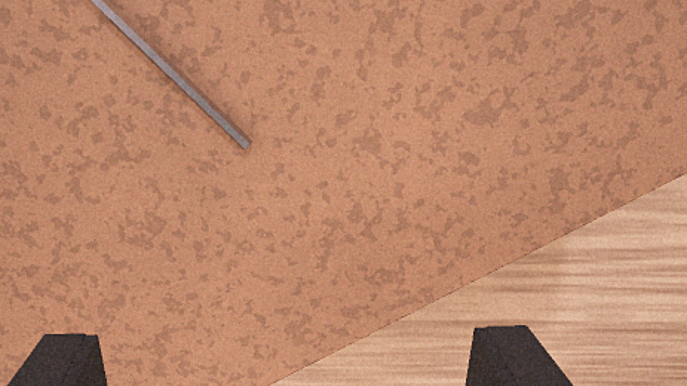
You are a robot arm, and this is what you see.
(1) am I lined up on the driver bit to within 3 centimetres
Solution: Nope
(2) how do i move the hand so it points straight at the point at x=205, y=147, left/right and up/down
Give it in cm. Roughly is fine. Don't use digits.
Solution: Two centimetres to the left / three centimetres up
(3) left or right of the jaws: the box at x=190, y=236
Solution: Left
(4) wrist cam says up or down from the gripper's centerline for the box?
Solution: Up
